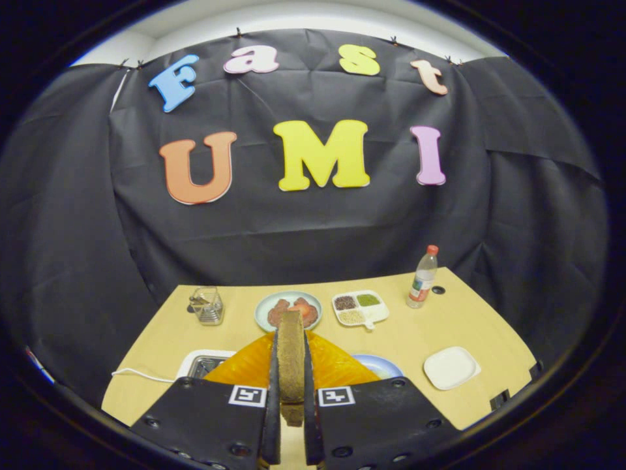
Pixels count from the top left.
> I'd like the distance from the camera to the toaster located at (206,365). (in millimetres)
236 millimetres.
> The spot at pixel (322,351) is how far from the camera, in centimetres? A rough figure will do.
11 centimetres.
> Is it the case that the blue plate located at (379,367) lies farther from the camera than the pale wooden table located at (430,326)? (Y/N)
N.
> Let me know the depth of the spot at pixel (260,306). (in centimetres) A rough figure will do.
61 centimetres.
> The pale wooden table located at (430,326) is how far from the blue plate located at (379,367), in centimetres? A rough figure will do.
23 centimetres.
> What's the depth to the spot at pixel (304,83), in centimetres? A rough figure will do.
63 centimetres.
